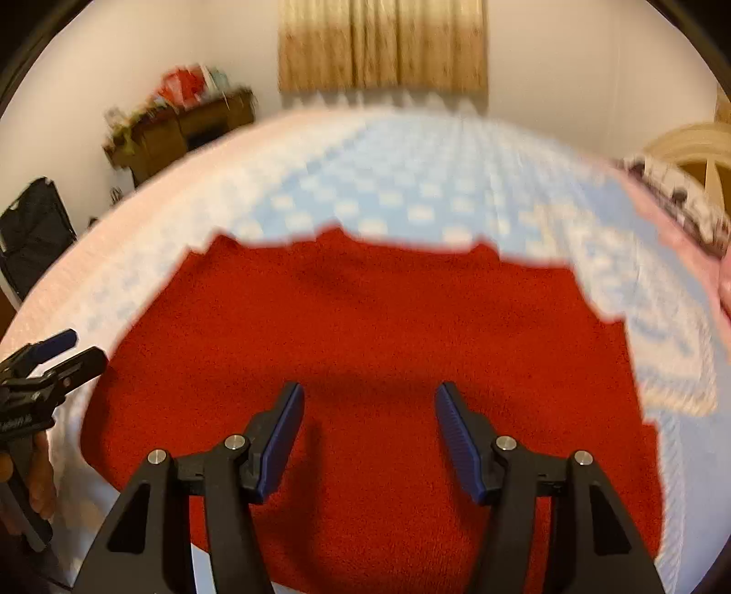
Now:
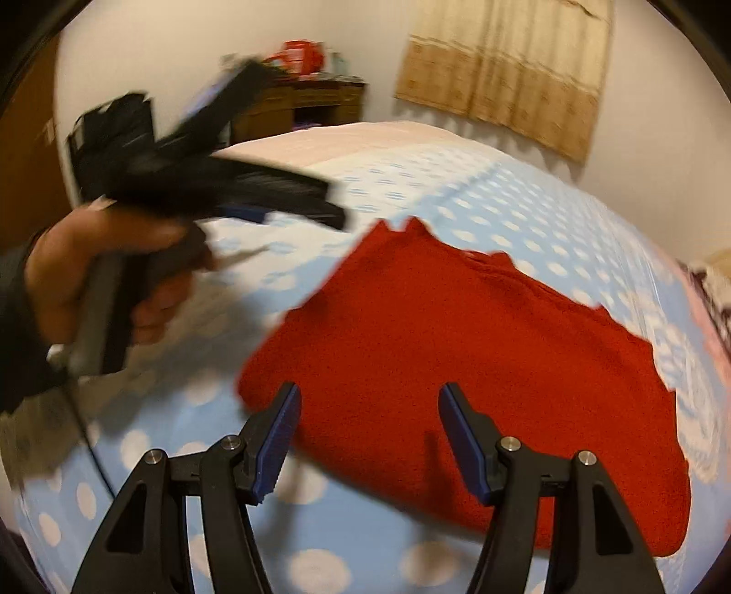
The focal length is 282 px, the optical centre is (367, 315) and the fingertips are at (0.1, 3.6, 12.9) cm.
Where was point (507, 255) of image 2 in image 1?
[343, 228]
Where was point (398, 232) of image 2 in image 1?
[203, 256]
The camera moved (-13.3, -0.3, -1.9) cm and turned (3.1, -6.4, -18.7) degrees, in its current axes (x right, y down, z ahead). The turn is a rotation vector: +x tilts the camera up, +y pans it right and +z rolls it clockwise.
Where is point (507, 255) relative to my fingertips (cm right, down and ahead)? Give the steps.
In image 1: (343, 228)
Lens distortion: too large to triangulate
Depth ≈ 29.8 cm
Right of the camera ≈ 16.5 cm
Down from the camera ≈ -7.1 cm
Offset = (right, down, depth) − fingertips = (16.5, -7.1, 29.8) − (0.1, 3.6, 12.9) = (16.4, -10.7, 16.9) cm
Between the fingers? no
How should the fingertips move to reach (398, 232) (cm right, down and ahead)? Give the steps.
In image 1: (203, 256)
Lens distortion: too large to triangulate
Depth ≈ 27.2 cm
Right of the camera ≈ 3.0 cm
Down from the camera ≈ -8.2 cm
Offset = (right, down, depth) − fingertips = (3.0, -8.2, 27.2) − (0.1, 3.6, 12.9) = (2.9, -11.8, 14.3) cm
Between the fingers? no
